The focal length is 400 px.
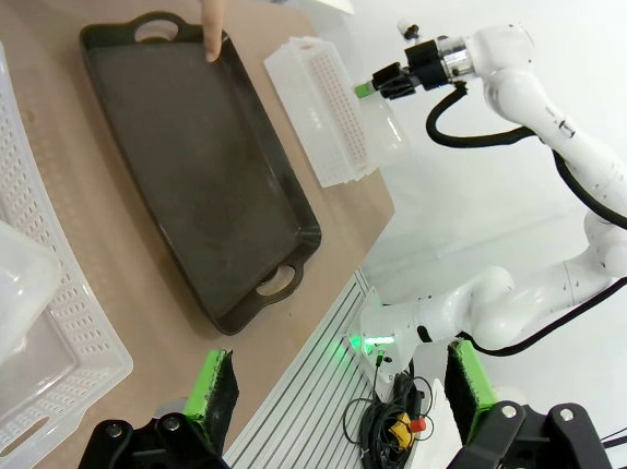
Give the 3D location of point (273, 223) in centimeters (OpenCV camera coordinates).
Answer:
(-6.0, -1.7, 59.5)

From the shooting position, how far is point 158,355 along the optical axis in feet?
1.208

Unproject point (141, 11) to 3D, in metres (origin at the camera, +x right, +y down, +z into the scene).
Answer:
(-0.244, -0.313, 0.459)

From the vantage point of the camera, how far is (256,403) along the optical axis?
0.460m

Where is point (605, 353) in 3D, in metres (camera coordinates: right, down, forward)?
(1.295, 0.531, 1.364)

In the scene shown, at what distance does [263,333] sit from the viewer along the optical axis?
1.671 ft

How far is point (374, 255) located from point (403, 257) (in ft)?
0.486

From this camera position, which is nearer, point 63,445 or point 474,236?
point 63,445

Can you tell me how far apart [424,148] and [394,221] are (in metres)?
0.373

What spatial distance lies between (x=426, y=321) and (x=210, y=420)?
895 millimetres

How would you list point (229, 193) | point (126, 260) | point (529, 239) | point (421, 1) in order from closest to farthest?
point (126, 260) < point (229, 193) < point (421, 1) < point (529, 239)

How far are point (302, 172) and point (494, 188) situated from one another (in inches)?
45.50

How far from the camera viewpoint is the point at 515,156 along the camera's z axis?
1468mm

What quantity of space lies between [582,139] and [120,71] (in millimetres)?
713

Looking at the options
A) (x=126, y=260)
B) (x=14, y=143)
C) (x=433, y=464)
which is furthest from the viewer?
(x=433, y=464)

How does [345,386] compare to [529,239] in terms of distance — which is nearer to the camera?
[345,386]

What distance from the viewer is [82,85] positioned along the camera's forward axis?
36.2 cm

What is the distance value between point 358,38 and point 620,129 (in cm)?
116.2

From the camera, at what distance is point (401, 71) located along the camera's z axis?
2.211 ft

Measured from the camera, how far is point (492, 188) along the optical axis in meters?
1.560

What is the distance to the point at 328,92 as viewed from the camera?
854 millimetres

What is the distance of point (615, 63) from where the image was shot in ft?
3.666

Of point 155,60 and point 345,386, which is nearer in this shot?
point 155,60
